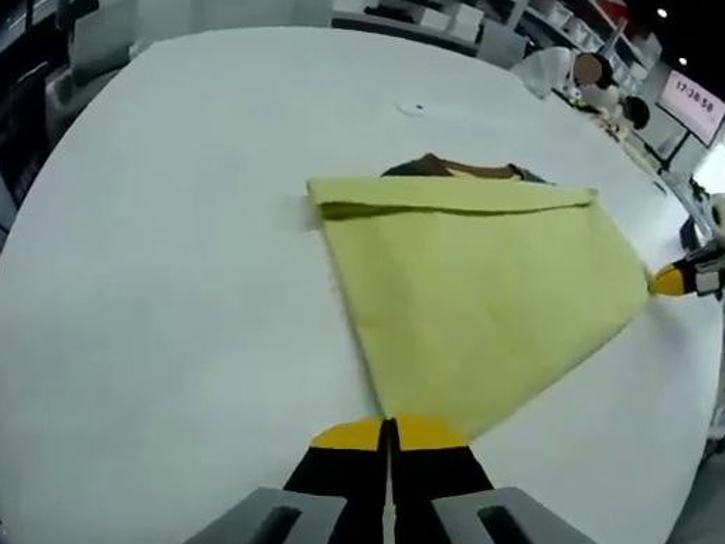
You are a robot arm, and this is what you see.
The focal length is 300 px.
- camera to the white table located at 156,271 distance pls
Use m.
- 0.150 metres
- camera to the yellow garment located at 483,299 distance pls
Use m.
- 0.179 metres
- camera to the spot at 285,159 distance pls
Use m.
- 0.228 metres
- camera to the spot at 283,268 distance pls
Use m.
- 0.170 metres
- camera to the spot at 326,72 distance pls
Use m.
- 0.372 metres
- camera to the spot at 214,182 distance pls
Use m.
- 0.199 metres
